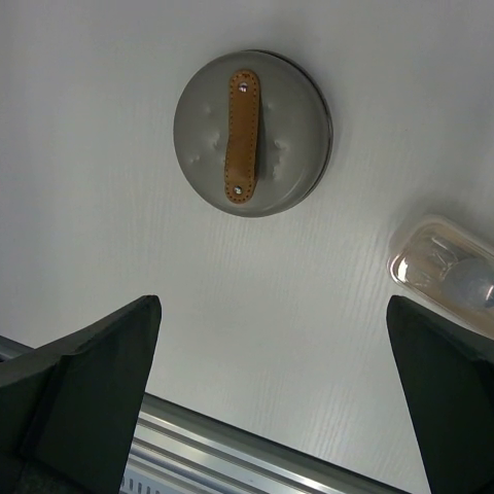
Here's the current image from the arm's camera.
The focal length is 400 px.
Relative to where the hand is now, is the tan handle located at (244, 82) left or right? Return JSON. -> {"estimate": "left"}
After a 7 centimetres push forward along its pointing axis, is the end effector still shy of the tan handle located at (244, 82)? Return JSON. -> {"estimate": true}
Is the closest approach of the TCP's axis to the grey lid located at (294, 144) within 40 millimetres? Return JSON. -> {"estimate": true}
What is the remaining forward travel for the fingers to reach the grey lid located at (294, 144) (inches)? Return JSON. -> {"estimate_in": 5.2}
